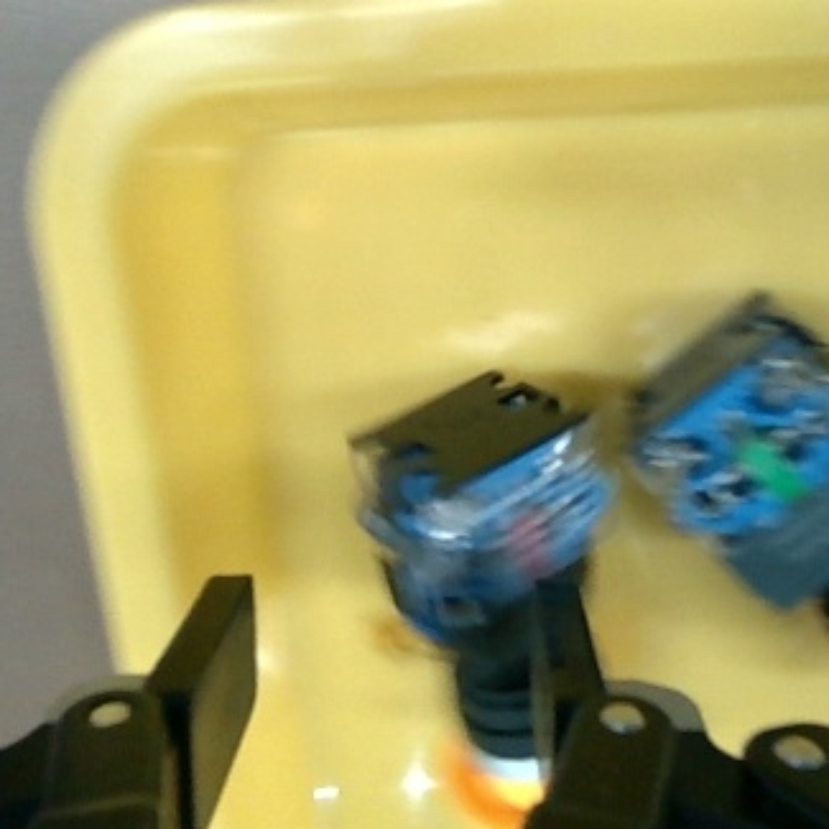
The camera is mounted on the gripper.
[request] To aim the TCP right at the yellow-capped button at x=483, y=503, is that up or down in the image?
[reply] Move up in the image.
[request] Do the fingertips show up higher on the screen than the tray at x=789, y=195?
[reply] No.
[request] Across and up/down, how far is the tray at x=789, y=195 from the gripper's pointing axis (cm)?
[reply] It's 6.8 cm to the right and 7.2 cm up in the gripper's frame.
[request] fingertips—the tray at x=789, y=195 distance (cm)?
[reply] Looks like 10.1 cm.
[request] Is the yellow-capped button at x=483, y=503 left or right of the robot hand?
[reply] Confirmed: right.
